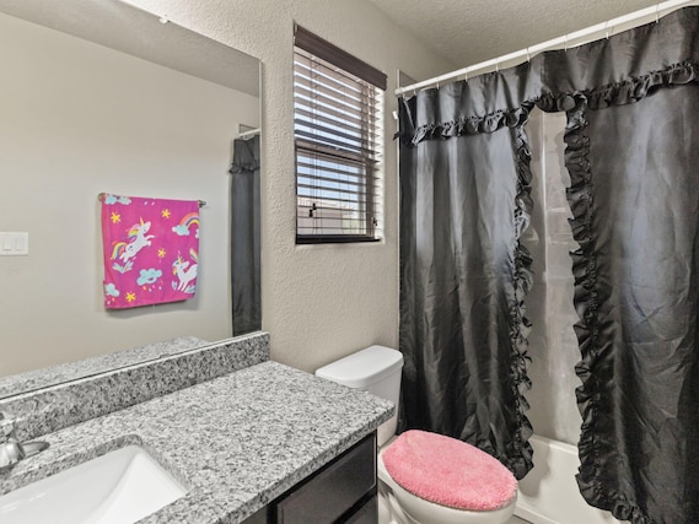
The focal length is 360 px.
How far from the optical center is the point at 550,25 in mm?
1899

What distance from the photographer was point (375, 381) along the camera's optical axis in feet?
4.96

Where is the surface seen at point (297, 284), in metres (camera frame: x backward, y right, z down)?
(-1.45, -0.21, 0.09)

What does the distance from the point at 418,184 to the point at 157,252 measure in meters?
1.27

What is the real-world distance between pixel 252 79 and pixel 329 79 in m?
0.45

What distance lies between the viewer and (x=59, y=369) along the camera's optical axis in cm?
91

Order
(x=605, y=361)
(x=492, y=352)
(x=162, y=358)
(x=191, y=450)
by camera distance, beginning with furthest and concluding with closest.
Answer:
(x=492, y=352) → (x=605, y=361) → (x=162, y=358) → (x=191, y=450)

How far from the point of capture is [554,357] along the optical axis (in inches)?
65.7

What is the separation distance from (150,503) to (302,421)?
33cm

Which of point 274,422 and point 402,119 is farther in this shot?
point 402,119

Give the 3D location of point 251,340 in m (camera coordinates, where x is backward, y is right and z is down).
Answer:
(-1.28, -0.34, 0.28)

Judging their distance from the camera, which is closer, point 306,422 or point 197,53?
point 306,422

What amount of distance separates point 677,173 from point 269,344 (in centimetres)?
157

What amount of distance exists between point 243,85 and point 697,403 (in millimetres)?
1935

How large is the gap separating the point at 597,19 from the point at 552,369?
1.84 m

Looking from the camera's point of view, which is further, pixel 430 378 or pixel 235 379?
pixel 430 378

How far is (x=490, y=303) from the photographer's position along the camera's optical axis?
5.41 ft

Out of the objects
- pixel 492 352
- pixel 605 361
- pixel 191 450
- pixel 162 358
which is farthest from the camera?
pixel 492 352

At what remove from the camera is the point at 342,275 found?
1654mm

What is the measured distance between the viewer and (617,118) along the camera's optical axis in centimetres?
131

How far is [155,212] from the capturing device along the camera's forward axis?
41.8 inches

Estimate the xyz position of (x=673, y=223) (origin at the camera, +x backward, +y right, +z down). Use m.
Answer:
(-1.21, 1.14, -0.13)

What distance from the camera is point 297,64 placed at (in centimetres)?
144
